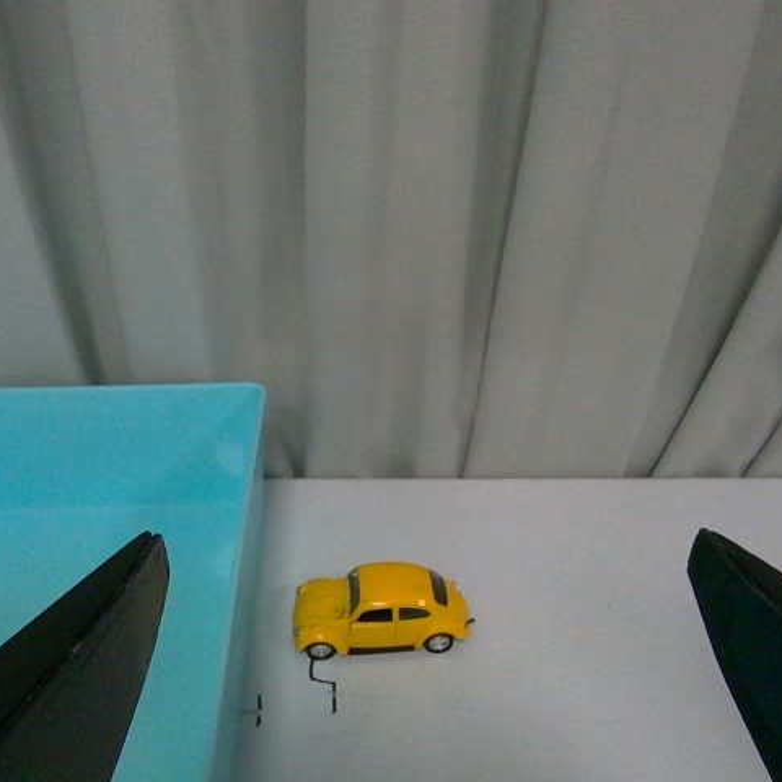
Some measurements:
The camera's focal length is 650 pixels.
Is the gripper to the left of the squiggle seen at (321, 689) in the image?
no
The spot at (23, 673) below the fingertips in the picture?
yes
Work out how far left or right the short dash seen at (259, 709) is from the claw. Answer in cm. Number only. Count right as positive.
-6.4
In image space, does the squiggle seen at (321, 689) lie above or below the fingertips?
below
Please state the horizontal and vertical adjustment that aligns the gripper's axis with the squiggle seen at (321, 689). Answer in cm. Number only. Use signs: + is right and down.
(-3.0, 25.7)
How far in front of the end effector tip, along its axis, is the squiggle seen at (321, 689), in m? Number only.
0.159
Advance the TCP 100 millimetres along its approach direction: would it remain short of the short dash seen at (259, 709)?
yes
